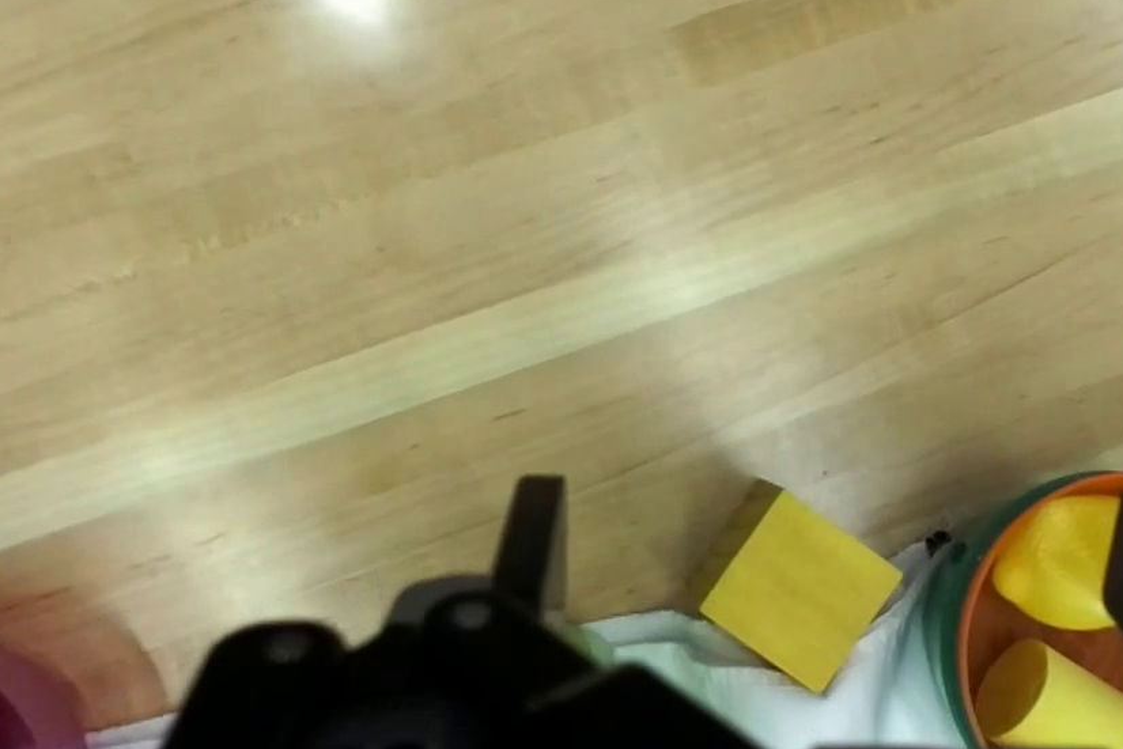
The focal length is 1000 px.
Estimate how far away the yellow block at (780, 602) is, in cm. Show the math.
Real size ≈ 5.1 cm
Endpoints: (749, 649), (834, 524)
Size in pixels = √((834 − 749)² + (649 − 524)²) = 151 px
Distance from the camera = focal length × real size / size in pixels = 1000 × 5.1 / 151 = 33.8 cm
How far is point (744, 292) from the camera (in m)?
0.392
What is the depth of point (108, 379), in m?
0.373
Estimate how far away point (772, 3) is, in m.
0.396
